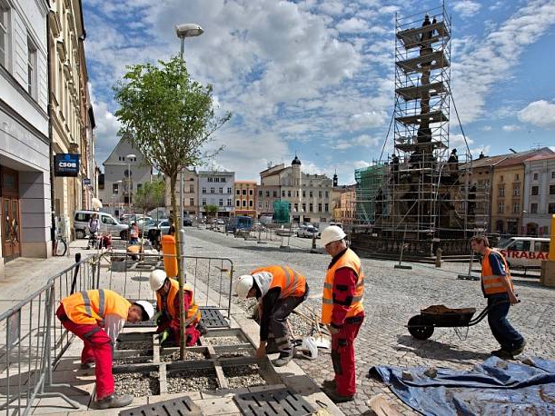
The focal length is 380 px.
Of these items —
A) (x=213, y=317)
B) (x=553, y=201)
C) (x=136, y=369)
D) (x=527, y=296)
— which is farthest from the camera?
(x=553, y=201)

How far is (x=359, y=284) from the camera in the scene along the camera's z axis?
4.04 metres

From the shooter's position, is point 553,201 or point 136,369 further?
point 553,201

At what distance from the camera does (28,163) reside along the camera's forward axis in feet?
36.0

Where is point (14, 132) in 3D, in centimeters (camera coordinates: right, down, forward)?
(-721, -208, 989)

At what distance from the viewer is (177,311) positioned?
4.91m

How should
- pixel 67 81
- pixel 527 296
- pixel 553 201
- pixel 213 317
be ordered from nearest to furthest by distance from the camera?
pixel 213 317 < pixel 527 296 < pixel 67 81 < pixel 553 201

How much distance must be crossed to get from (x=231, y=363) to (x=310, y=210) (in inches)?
2980

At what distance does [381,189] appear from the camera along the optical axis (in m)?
28.9

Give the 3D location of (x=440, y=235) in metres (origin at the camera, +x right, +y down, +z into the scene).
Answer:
(10.46, 1.80, 25.25)

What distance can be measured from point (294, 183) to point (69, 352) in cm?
7443

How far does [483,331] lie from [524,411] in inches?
127

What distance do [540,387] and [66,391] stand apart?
5.11 meters

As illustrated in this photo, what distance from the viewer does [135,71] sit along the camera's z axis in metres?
4.23

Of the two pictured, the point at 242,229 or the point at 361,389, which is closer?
the point at 361,389

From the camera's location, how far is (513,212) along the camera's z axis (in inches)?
2149

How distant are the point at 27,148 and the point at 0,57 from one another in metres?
2.71

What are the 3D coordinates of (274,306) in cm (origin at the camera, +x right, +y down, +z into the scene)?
(-4, 127, 486)

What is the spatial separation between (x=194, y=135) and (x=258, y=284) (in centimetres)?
197

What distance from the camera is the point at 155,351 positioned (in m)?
4.73

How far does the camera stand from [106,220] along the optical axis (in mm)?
25950

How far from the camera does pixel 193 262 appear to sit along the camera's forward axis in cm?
1591

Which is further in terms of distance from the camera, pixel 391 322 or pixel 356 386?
pixel 391 322
